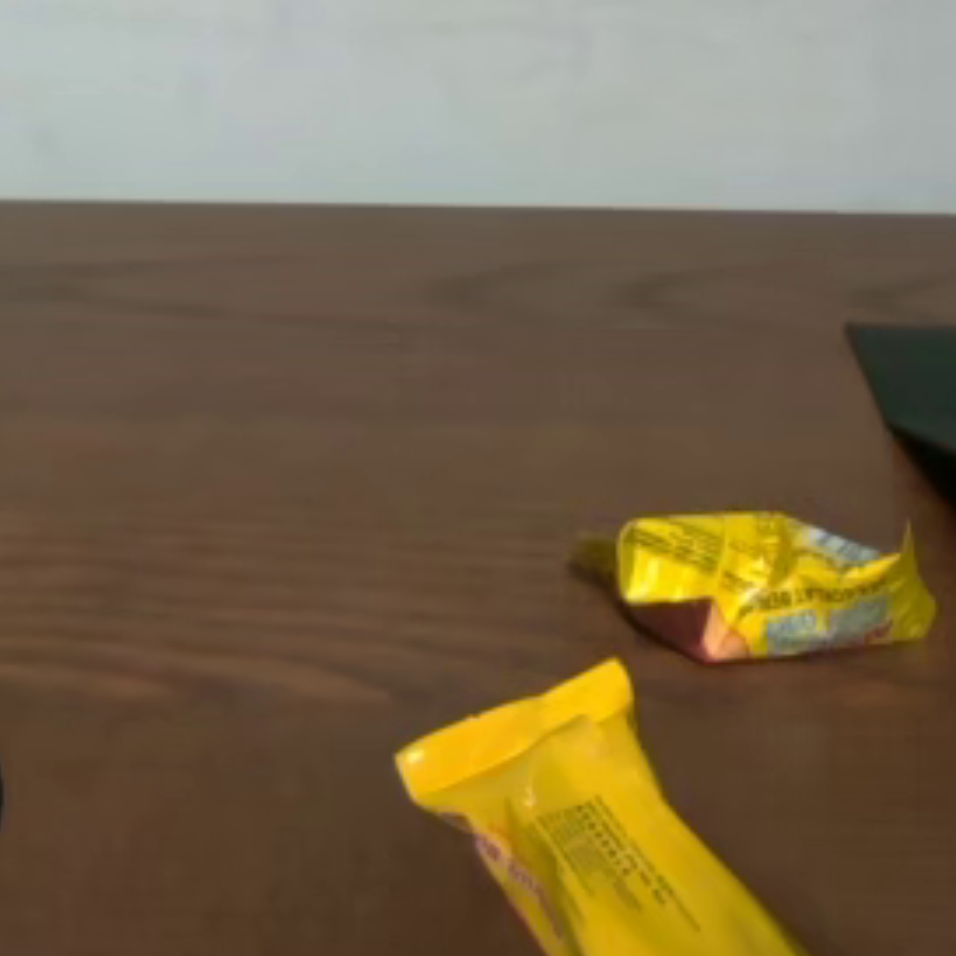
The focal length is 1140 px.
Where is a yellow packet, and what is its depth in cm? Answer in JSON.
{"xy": [747, 586], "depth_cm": 33.1}
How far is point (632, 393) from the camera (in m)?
0.459
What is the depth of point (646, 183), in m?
0.636
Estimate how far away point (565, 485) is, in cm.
40.7
